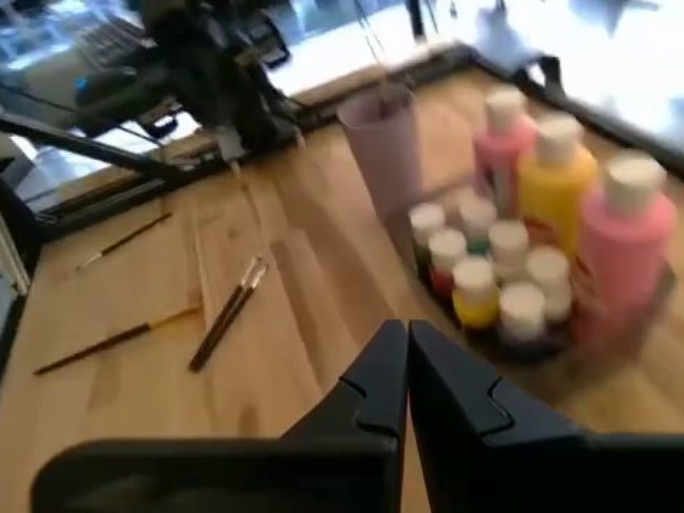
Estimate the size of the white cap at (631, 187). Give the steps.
Real size: about 3.5 cm
Opposite edges: (622, 215), (642, 154)
Apparent size = sqrt((642 - 622)^2 + (215 - 154)^2) = 64 px
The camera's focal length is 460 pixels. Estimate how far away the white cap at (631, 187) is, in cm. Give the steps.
Depth = focal length * real size / apparent size = 460 * 3.5 / 64 = 25.2 cm
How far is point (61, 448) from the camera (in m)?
0.406
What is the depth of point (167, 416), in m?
0.405
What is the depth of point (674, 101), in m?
1.900
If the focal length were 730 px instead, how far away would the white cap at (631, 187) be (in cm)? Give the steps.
Depth = focal length * real size / apparent size = 730 * 3.5 / 64 = 39.9 cm
